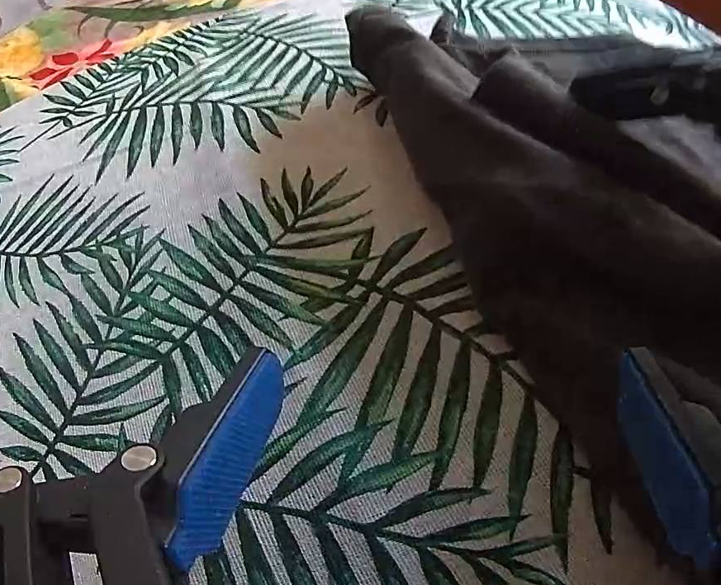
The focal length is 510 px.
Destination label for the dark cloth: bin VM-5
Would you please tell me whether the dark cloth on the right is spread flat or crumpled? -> The dark cloth is crumpled.
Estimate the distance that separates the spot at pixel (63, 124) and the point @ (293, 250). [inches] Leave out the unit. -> 7.0
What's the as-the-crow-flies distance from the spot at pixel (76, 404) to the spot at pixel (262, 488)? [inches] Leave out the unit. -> 2.7
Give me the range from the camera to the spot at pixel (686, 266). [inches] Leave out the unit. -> 4.6
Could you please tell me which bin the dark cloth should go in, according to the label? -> Bin VM-5.
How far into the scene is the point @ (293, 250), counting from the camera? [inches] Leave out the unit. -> 6.7
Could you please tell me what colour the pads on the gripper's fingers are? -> The pads on the gripper's fingers are blue.
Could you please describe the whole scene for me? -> A gripper with two padded fingers is positioned over a light fabric printed with green palm-like leaves. A crumpled dark cloth lies on the right side, with a black object near the upper right. At the top left there is a patch of colourful floral pattern.
